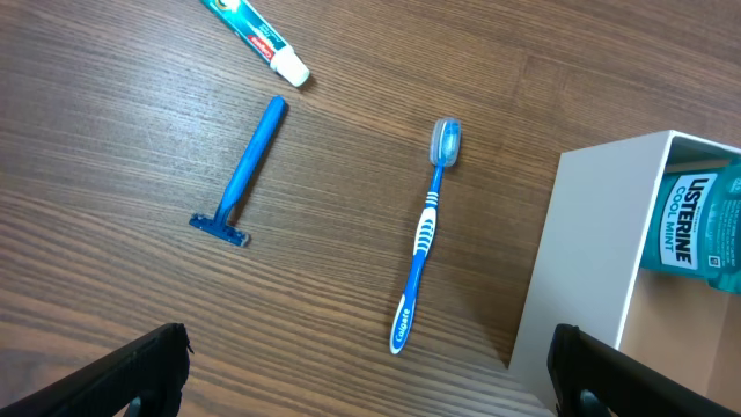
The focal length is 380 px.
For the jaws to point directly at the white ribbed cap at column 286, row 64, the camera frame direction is up.
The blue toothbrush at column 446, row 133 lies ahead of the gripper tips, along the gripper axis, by 8.0 inches.
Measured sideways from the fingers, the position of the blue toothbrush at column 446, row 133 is 2.2 inches to the right.
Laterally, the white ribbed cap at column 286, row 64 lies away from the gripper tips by 2.4 inches to the left.
